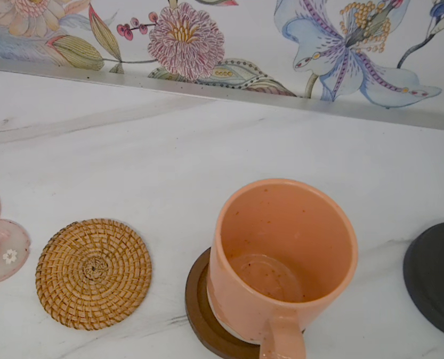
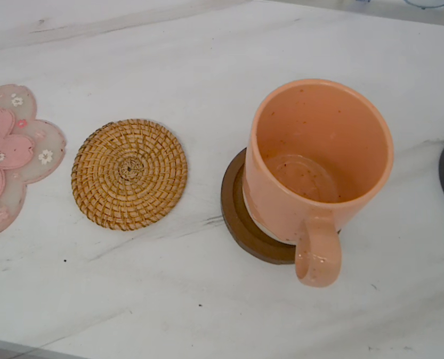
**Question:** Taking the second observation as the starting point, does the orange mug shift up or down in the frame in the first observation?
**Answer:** down

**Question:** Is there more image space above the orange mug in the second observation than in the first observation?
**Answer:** no

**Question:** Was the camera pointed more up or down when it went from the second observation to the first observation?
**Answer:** up

